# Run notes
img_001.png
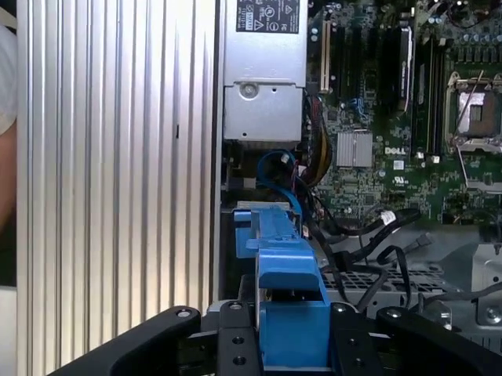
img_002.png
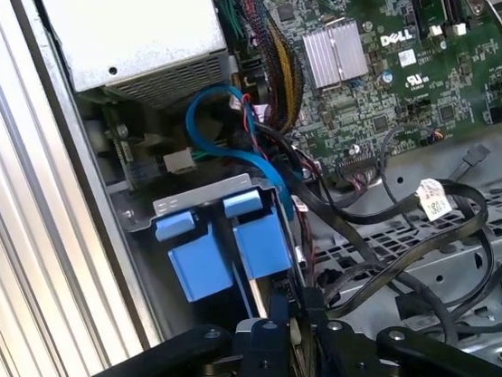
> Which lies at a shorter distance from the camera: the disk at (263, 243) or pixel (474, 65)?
disk at (263, 243)
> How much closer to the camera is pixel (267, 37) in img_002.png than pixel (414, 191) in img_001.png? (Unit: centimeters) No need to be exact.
19
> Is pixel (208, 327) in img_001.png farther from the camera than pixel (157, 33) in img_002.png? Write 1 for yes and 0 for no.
0
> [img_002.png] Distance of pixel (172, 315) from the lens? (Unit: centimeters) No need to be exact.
19
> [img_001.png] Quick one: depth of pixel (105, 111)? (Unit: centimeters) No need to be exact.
42
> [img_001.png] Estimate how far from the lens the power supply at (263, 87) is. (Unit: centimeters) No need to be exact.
25
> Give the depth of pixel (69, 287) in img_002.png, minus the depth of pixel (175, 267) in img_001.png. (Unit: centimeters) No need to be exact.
-10
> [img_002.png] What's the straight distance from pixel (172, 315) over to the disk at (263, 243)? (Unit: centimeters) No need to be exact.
7
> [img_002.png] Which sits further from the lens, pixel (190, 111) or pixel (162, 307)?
pixel (190, 111)
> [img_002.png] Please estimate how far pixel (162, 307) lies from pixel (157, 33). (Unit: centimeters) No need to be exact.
12
